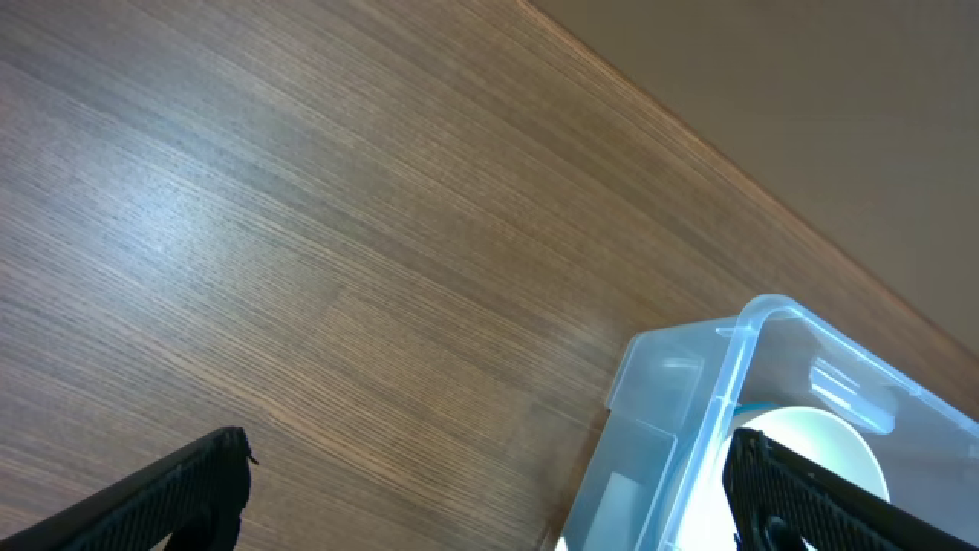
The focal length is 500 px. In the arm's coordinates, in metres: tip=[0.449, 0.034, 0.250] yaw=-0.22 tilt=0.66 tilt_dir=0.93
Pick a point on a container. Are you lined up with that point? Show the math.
Container: pixel (701, 368)
Where the gripper would land if lowered straight down: (372, 375)
Offset right in the picture ≈ 0.185 m
Offset up in the picture ≈ 0.008 m
Picture right, in the arm's axes = (cos(yaw), sin(yaw)) = (cos(-0.22), sin(-0.22)) = (0.976, -0.218)
Picture up, in the arm's axes = (-sin(yaw), cos(yaw)) = (0.218, 0.976)
Move = offset right * picture right + offset up * picture up = 0.185 * (0.976, -0.218) + 0.008 * (0.218, 0.976) = (0.182, -0.033) m
Target = tip + move = (0.449, 0.034) + (0.182, -0.033) = (0.631, 0.001) m
Length of the move = sqrt(0.182^2 + (-0.033)^2) = 0.185 m
Lined up (within 0.02 m)? 0.185 >= 0.02, so no
